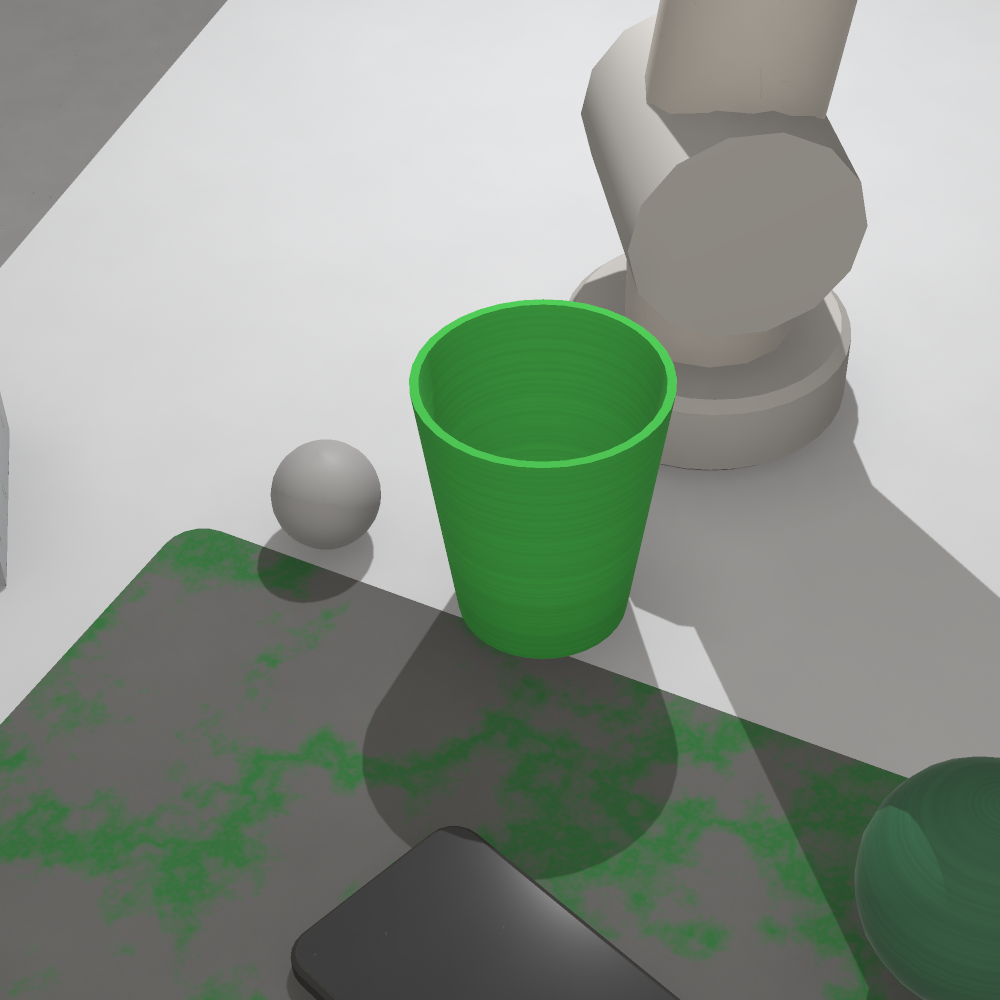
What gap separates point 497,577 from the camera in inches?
24.93

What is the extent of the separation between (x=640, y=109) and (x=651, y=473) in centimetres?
14.3

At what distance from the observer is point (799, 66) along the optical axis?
2.109 ft

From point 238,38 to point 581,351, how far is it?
41.2 cm

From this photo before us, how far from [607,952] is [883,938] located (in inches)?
3.23

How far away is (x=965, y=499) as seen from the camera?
2.361 ft

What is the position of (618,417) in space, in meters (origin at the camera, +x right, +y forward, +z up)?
(0.041, 0.659, 0.028)

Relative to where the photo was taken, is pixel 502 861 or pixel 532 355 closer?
pixel 502 861

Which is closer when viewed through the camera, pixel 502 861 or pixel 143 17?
pixel 502 861

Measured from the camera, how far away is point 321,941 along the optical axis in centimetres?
56.9

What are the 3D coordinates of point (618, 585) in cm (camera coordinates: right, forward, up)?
(4.0, 64.9, -2.9)

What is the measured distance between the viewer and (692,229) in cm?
66.3

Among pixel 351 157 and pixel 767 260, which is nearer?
pixel 767 260

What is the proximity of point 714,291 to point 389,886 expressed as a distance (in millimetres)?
242

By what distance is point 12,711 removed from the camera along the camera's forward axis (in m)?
0.648

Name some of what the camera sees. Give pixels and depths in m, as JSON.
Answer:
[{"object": "cup", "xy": [547, 518], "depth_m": 0.604}]

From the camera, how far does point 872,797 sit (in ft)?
2.020

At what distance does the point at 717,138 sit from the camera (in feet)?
2.110
